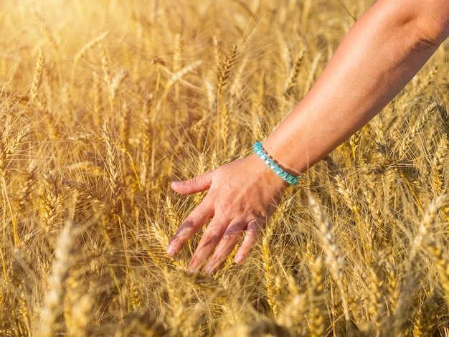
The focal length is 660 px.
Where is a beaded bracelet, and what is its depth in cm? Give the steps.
Position in the image: (274, 165)
Opposite edges: (252, 145), (295, 184)
Apparent size = √((295 − 252)² + (184 − 145)²) = 58 px
Physical size ≈ 6.8 cm
Distance from the camera = focal length × physical size ÷ apparent size = 660 × 6.8 ÷ 58 = 77.4 cm
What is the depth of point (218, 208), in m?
0.772
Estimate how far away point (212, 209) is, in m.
0.779
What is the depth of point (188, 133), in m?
1.046
